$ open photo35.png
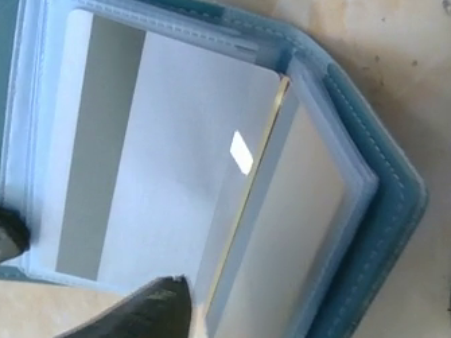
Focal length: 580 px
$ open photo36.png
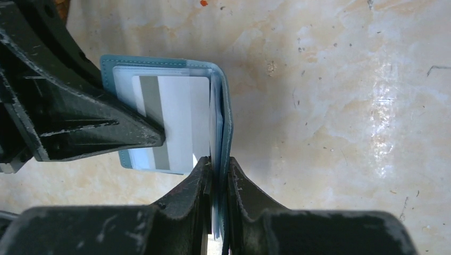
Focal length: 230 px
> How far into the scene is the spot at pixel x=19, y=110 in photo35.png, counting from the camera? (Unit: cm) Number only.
16.3
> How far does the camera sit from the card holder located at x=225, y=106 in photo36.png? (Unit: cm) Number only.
12.3
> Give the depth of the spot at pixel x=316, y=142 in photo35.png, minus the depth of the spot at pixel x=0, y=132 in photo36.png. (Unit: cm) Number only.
-2.6
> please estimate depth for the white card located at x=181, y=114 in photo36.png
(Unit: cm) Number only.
17.2
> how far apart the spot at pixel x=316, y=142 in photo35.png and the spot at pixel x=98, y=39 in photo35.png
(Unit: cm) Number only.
6.3
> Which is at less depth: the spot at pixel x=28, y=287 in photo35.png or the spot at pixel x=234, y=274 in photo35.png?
spot at pixel x=234, y=274 in photo35.png
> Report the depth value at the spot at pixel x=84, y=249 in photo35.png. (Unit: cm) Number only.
18.1
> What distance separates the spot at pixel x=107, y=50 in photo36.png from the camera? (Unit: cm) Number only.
24.4
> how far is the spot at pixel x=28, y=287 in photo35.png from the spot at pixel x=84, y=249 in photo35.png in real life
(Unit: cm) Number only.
14.6
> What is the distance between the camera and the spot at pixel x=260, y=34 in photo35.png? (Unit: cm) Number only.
14.5
